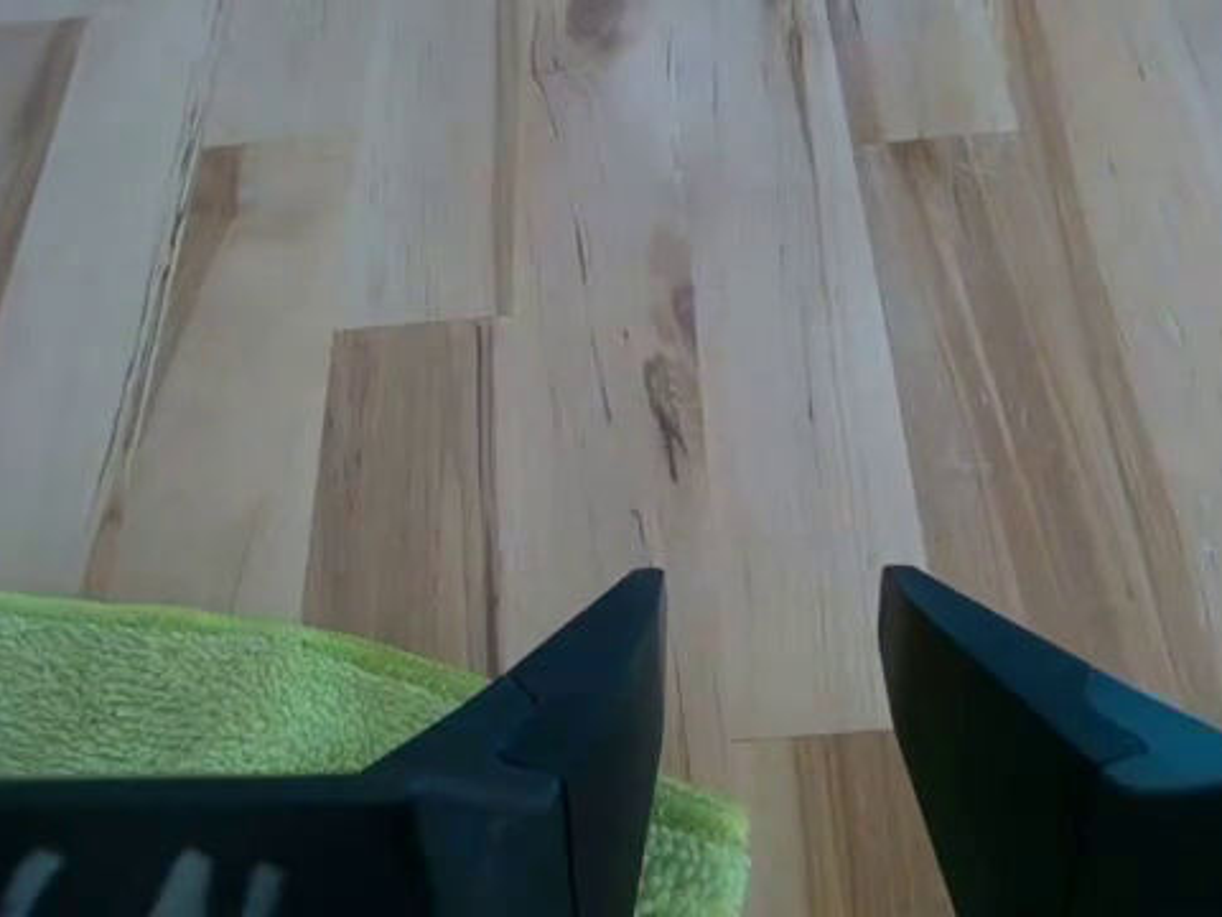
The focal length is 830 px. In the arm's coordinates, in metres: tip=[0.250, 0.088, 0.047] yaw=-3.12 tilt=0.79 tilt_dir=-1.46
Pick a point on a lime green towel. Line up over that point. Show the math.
Lime green towel: pixel (31, 686)
Going straight down, the gripper lands at: (775, 679)
Offset right in the image ≈ -0.154 m
Offset up in the image ≈ -0.002 m
Image right, in the arm's axes = (cos(yaw), sin(yaw)) = (cos(-3.12), sin(-3.12)) = (-1.000, -0.022)
Image up, in the arm's axes = (-sin(yaw), cos(yaw)) = (0.022, -1.000)
Move = offset right × image right + offset up × image up = -0.154 × (-1.000, -0.022) + (-0.002) × (0.022, -1.000) = (0.154, 0.005) m
Goal = tip + move = (0.250, 0.088) + (0.154, 0.005) = (0.404, 0.093) m
Distance to move = √(0.154² + 0.005²) = 0.154 m
Lined up before moving (within 0.02 m)? 0.154 ≥ 0.02, so no
